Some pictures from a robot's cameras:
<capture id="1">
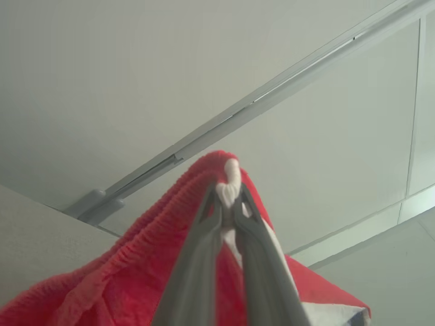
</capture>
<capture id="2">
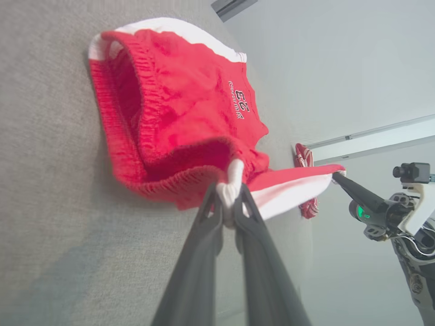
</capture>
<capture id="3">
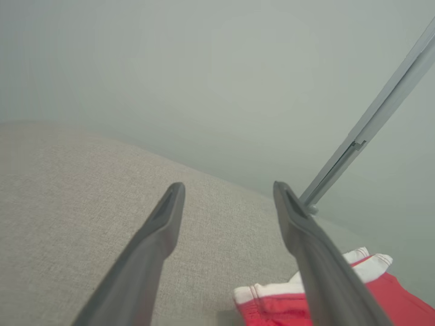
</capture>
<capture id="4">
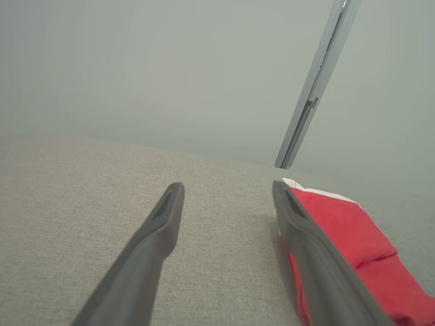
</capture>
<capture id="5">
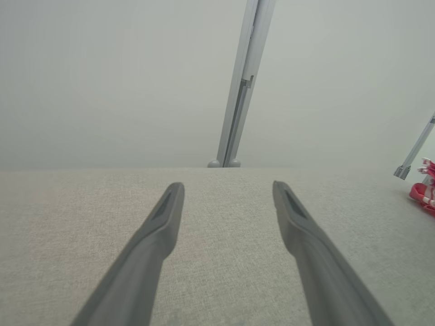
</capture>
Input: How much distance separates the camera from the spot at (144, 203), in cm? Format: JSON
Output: {"estimate_cm": 26.0}
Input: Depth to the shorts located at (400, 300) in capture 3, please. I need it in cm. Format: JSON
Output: {"estimate_cm": 27.8}
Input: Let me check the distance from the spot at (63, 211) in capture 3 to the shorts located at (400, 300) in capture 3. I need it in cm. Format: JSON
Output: {"estimate_cm": 43.5}
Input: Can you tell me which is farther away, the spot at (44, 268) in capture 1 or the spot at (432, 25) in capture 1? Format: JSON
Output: {"estimate": "spot at (432, 25) in capture 1"}
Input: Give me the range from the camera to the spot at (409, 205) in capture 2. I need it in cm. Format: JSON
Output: {"estimate_cm": 28.9}
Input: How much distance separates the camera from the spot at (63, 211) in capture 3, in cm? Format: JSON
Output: {"estimate_cm": 22.6}
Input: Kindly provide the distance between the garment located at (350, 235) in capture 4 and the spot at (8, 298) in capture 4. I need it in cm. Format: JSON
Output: {"estimate_cm": 31.9}
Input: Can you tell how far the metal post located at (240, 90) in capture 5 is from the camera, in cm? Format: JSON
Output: {"estimate_cm": 64.3}
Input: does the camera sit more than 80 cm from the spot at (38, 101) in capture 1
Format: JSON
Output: {"estimate": false}
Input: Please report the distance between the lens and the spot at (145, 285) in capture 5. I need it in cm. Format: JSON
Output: {"estimate_cm": 6.4}
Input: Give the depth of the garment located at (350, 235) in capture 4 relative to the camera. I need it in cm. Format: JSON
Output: {"estimate_cm": 23.7}
